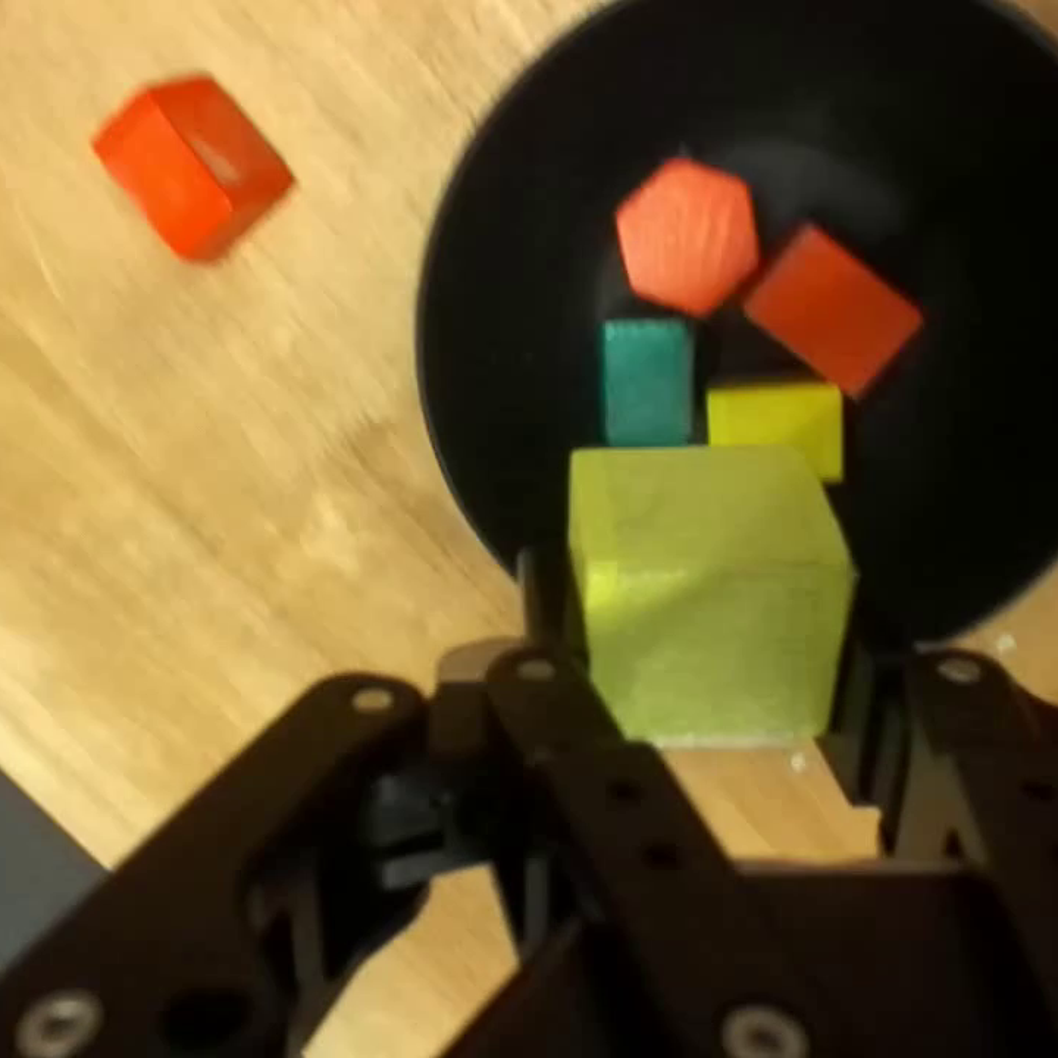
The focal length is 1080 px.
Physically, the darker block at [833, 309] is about 4cm in length.
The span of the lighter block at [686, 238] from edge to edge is 4cm.
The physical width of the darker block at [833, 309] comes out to 3cm.
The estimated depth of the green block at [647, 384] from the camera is 29cm.
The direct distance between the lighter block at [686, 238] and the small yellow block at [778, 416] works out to 5cm.
